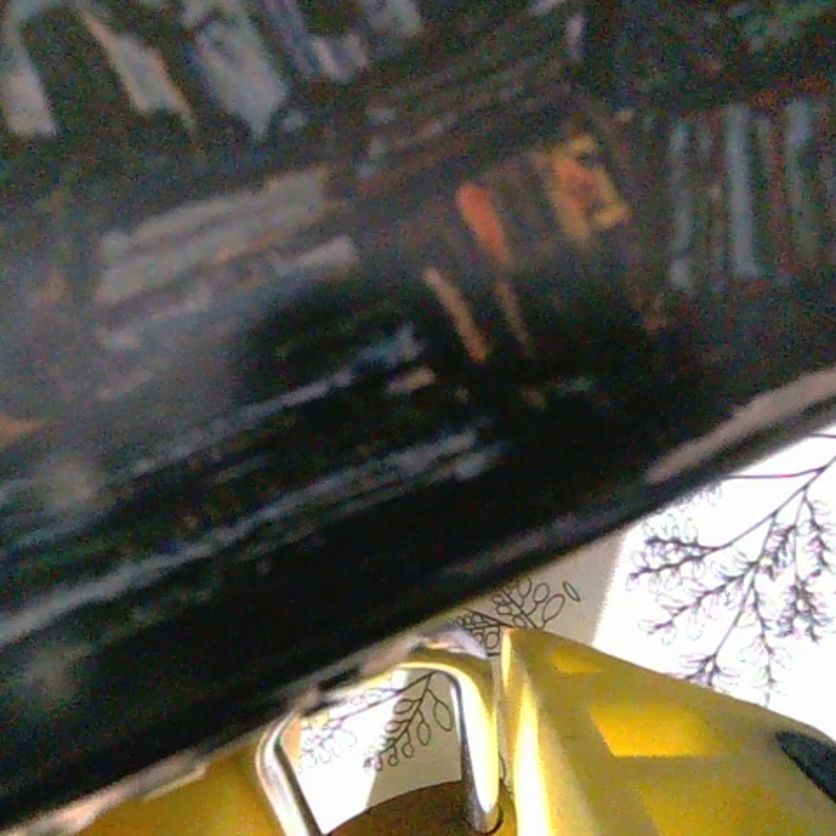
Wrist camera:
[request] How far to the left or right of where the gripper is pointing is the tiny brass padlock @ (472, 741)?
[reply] 11 millimetres right.
